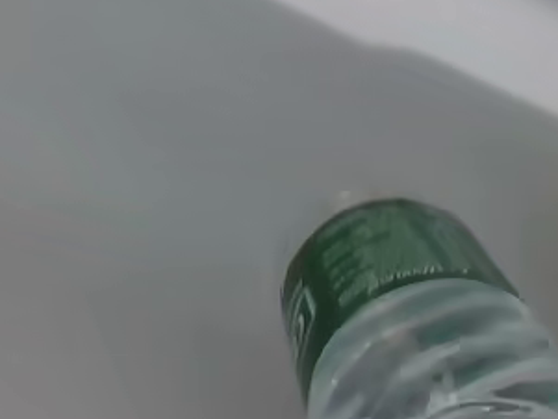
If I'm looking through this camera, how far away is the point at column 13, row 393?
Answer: about 29.6 cm
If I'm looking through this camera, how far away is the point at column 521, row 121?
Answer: about 41.0 cm
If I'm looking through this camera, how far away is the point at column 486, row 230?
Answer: about 38.0 cm
